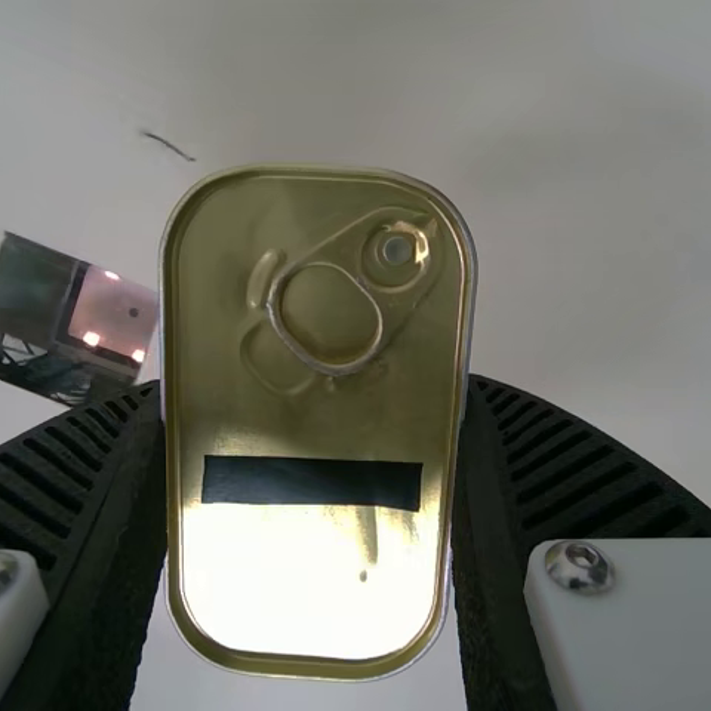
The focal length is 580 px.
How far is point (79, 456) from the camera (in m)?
0.093
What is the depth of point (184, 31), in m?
0.220
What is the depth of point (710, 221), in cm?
22.1
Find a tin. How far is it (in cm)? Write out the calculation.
Pixel: (317, 557)
Edge pixels: (318, 168), (318, 679)
Apparent span = 679 - 168 = 511 px
Physical span ≈ 9.4 cm
Distance from the camera = focal length · physical span / apparent span = 580 · 9.4 / 511 = 10.7 cm
